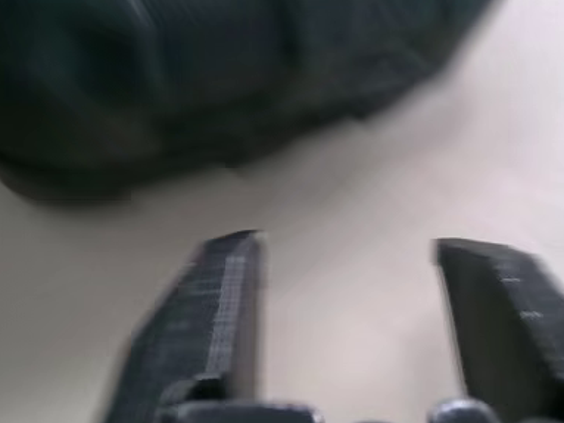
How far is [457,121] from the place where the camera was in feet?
0.542

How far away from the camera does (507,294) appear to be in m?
0.075

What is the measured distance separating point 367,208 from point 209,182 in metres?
0.040

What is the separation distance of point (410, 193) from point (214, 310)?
92 mm

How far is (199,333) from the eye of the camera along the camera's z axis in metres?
0.068

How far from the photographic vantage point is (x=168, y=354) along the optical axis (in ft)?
0.217

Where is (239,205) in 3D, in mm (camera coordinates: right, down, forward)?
(-10, -1, 138)

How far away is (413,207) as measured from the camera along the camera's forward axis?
0.493 ft

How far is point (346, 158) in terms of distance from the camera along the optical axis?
0.152m

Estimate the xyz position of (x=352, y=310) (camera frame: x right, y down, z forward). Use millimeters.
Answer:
(16, 22, 131)

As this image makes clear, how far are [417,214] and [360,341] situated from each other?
40mm

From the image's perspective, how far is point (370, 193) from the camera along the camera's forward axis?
0.149 m

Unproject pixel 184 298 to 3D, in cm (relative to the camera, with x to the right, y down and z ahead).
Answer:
(-1.2, 1.1, 7.5)

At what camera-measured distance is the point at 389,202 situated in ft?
0.489

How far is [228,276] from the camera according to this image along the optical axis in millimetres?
80
